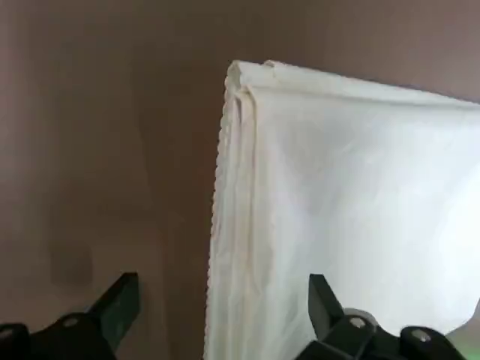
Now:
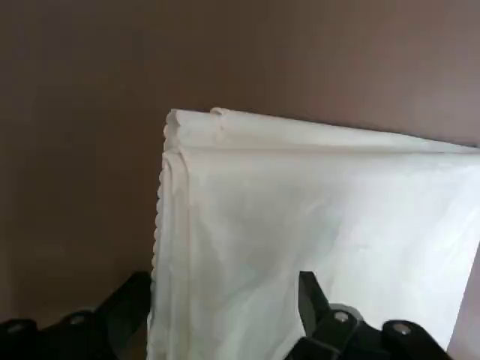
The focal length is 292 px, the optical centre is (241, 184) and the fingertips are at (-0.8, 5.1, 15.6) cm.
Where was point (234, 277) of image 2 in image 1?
[288, 215]
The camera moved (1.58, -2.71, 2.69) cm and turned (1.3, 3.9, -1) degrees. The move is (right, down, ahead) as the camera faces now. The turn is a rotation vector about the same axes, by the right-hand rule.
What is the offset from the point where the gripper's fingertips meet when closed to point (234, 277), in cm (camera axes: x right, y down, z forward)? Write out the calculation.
Match in image 1: (288, 215)
Lens distortion: small
Corrected for the turn = (288, 215) rotated by (-1.3, -3.9, 1) degrees = (267, 222)
Shift in y = 222 - 277 = -55 px
Pixels from centre = 222 - 184 = 38 px
Depth = (focal length · move down - pixels from centre · move ahead) / shift = (292 · (-2.71) - 38 · 2.69) / (-55) = (-791.32 - 102.22) / (-55) = -893.54 / (-55) = 16.2 cm
Right of the camera = (x - centre x) · depth / focal length = (234 - 241) · 16.2 / 292 = -0.4 cm
Down from the camera = (y - centre y) · depth / focal length = (277 - 184) · 16.2 / 292 = 5.2 cm
From the fingertips = (right, down, depth) - fingertips = (-0.4, 5.2, 16.2) - (-0.8, 5.1, 15.6) = (0.4, 0.1, 0.6) cm
Between the fingers? maybe
